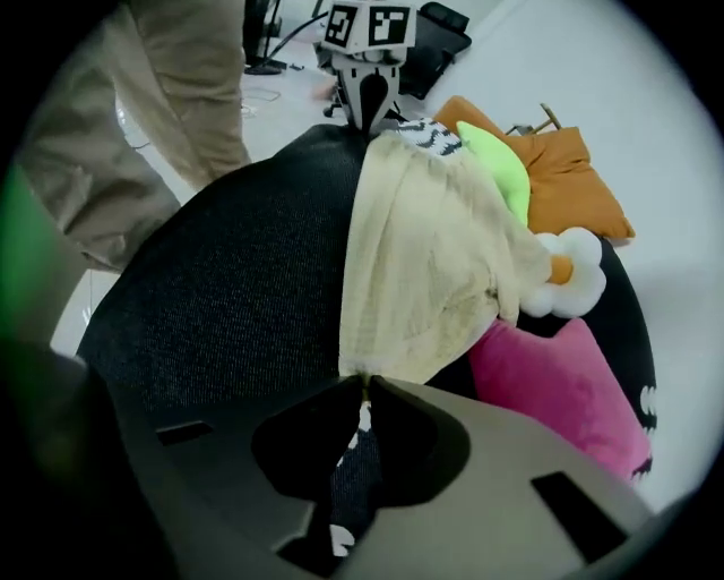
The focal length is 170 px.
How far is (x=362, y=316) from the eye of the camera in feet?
0.404

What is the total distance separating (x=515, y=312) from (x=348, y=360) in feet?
0.756

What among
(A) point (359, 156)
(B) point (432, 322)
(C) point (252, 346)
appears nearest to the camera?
(C) point (252, 346)

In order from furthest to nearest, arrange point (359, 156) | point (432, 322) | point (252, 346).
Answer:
point (359, 156) → point (432, 322) → point (252, 346)

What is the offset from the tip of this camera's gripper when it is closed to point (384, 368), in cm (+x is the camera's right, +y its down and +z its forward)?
(2.2, 0.4, 1.1)

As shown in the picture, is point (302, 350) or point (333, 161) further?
point (333, 161)

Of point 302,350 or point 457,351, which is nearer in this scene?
point 302,350

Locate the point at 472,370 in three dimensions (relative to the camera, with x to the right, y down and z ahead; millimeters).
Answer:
(121, 90, 163)

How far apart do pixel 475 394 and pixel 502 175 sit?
0.508m

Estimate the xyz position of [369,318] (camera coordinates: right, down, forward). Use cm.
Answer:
(0.4, 2.1, 12.4)

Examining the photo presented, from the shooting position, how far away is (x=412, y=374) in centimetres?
12.5

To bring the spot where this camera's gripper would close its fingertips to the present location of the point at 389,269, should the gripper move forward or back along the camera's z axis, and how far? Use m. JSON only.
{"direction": "forward", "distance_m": 0.031}

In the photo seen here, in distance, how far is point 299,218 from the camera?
0.138 meters

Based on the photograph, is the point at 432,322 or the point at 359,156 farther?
the point at 359,156

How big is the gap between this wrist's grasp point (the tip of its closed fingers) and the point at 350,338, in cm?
2.3

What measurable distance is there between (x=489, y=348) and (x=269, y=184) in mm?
286

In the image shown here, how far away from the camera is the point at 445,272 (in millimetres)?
150

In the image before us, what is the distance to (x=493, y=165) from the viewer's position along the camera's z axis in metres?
0.320

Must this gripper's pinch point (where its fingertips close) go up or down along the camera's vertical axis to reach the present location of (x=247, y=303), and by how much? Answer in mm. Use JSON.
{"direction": "up", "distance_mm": 45}

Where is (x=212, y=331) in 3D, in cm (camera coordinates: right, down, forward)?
(-9.8, 2.6, 8.7)

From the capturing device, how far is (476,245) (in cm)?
17.7

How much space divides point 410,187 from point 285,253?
14.3 centimetres

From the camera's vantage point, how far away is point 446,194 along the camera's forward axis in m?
0.184

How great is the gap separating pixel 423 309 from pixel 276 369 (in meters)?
0.118

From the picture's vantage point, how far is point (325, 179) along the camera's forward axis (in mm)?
163

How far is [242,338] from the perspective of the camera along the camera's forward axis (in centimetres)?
9.3
